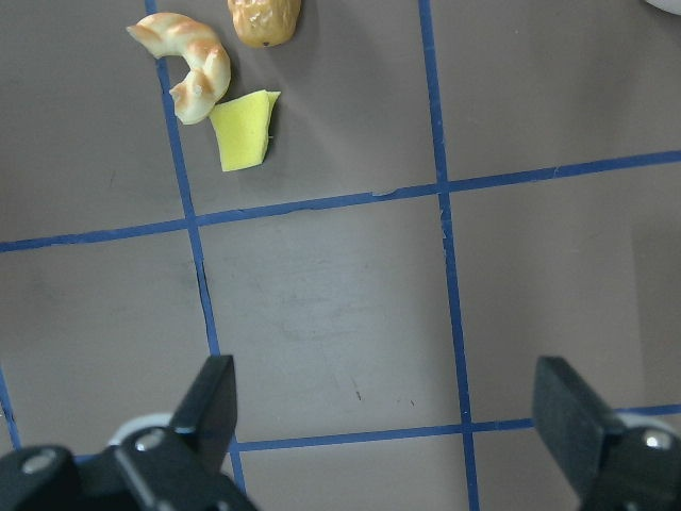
### Estimate depth: the surface at (266, 50).
1) 13.8 centimeters
2) 24.3 centimeters
3) 42.8 centimeters
3

### Give the depth of the surface at (84, 110) relative to the camera.
1) 44.9 centimeters
2) 22.8 centimeters
3) 11.5 centimeters
1

### What distance is the surface at (12, 355) from the camera at?
1) 50.0 centimeters
2) 29.5 centimeters
1

### What is the true 3D distance from the surface at (266, 50) to the surface at (490, 347)?
1) 55.9 centimeters
2) 33.5 centimeters
2

### So how far away from us is the surface at (605, 201) in this picture?
1) 68.6 centimeters
2) 43.9 centimeters
3) 107.4 centimeters
4) 168.1 centimeters
2

### From this vantage point, how far off is the surface at (490, 347)?
1) 45.9 centimeters
2) 98.6 centimeters
1

